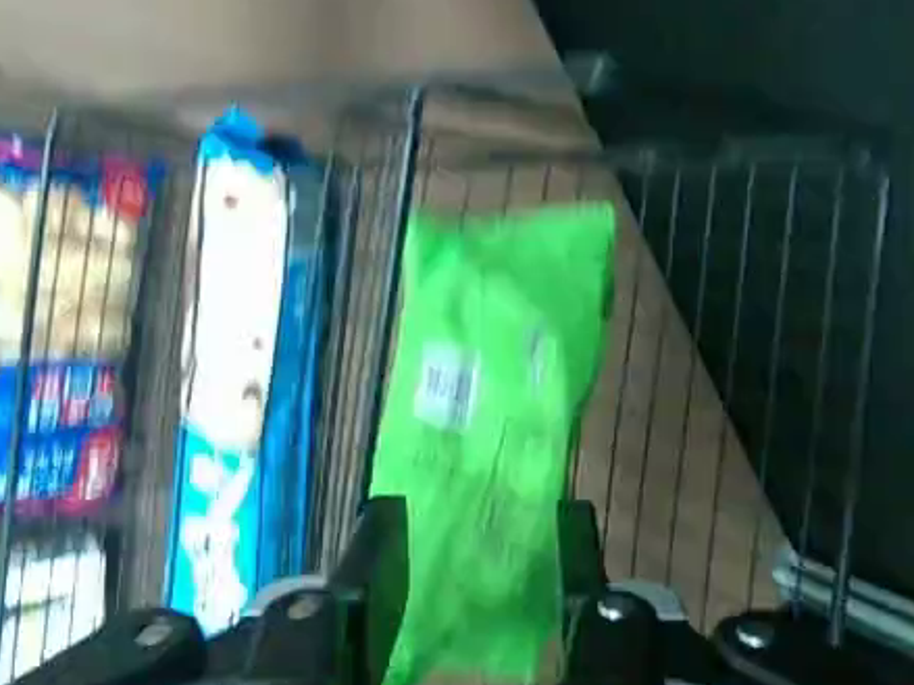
Query: How much reach is still needed along the approach axis to get level with the green chip packet seen at (492, 481)? Tell me briefly.
Result: 1 in along the approach axis.
